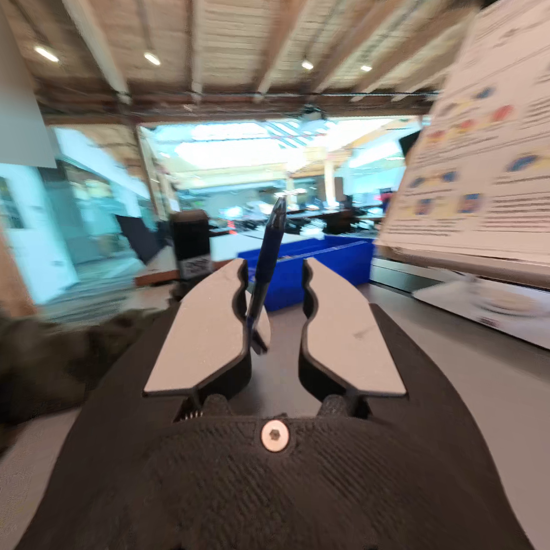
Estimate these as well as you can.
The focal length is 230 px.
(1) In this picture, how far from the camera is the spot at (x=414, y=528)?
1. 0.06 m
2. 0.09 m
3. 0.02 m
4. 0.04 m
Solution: 4
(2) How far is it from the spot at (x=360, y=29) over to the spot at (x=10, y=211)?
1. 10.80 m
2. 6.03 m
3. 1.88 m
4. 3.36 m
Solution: 2
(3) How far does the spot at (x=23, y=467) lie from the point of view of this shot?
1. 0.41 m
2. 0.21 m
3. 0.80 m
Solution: 2
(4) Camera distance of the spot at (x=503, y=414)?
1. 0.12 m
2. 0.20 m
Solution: 2
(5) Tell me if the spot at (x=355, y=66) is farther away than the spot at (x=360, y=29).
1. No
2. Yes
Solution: 2
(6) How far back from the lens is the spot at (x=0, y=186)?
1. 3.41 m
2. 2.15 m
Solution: 1
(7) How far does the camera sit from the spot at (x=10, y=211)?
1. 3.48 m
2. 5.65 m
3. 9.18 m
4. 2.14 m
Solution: 1
